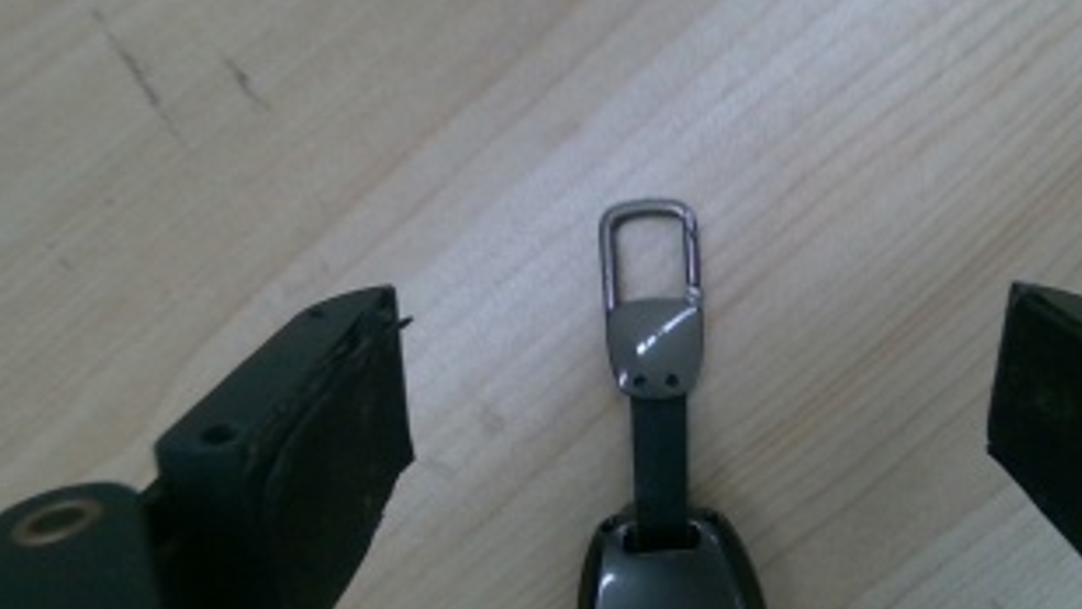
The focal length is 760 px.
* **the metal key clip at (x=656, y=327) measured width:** 2.0cm
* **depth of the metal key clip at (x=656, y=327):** 16.3cm
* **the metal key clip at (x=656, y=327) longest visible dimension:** 4.3cm
